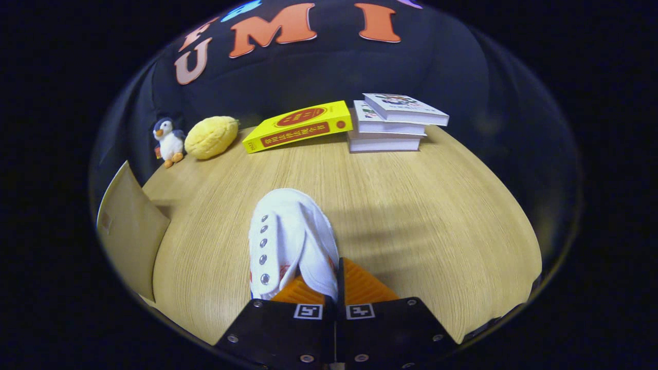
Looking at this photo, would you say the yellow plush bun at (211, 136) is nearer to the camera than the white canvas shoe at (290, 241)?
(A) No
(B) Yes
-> A
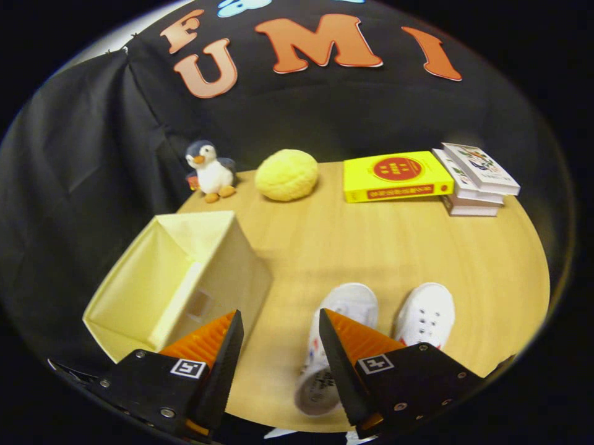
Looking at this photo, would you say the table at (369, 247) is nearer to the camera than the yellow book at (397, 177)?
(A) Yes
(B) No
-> A
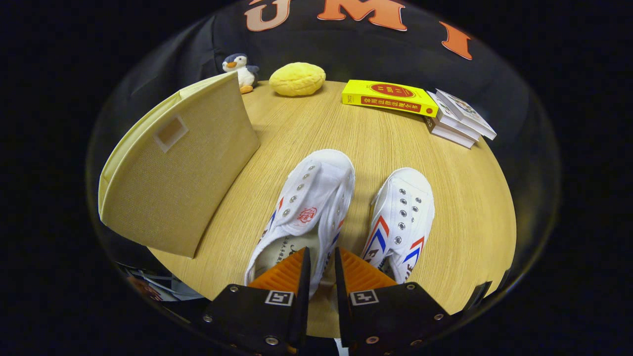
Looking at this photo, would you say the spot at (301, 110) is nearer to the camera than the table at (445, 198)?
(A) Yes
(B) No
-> B
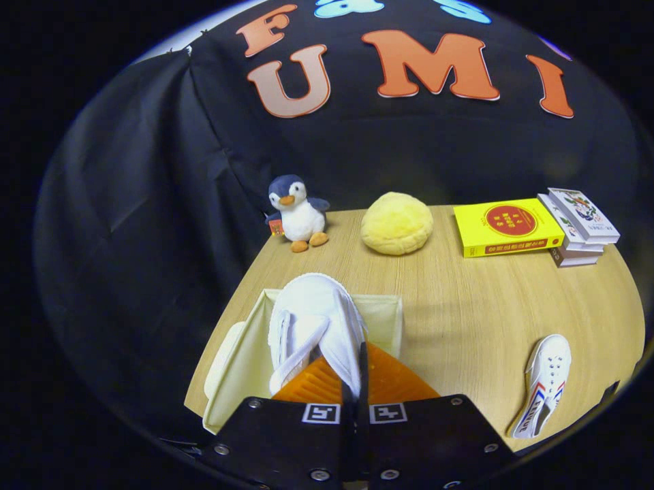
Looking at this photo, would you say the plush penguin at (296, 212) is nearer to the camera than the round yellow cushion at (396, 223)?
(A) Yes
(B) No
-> B
